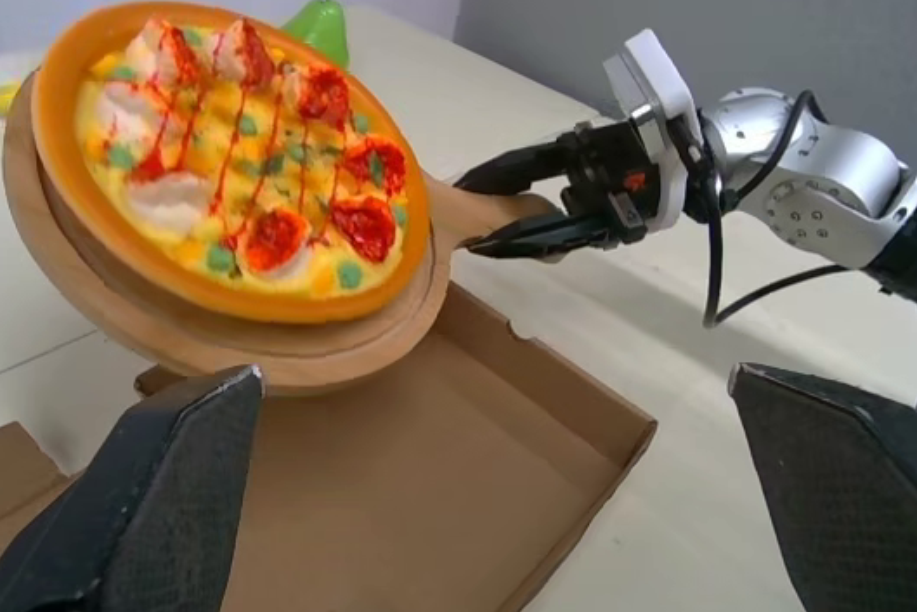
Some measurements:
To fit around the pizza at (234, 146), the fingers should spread 14 cm.
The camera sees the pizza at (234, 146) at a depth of 28 cm.
